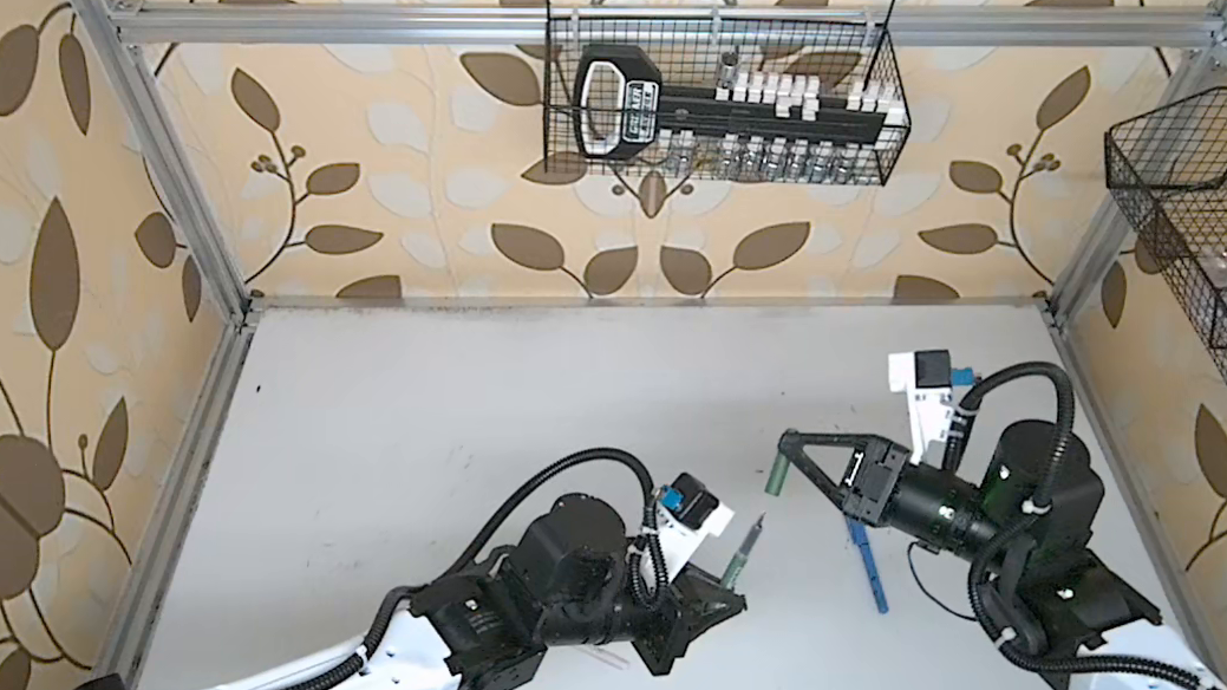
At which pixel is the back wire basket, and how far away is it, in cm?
(726, 106), 84.0 cm
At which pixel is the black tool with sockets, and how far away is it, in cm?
(759, 123), 84.3 cm
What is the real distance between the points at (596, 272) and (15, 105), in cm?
68.9
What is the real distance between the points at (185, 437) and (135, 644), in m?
0.300
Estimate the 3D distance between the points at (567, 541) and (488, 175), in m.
0.657
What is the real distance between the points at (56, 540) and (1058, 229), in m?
1.253
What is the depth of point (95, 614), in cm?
95.0
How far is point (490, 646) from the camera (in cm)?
57.3
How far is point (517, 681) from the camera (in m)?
0.596
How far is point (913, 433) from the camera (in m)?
0.666
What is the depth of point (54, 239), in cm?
87.8
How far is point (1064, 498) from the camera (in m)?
0.557
